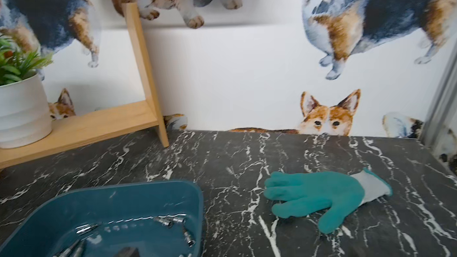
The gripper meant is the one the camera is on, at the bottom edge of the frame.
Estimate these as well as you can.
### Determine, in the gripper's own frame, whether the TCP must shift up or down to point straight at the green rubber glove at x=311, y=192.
Down

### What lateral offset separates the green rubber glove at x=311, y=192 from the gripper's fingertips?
Right: 116 mm

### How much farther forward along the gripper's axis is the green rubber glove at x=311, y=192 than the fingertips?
About 241 mm

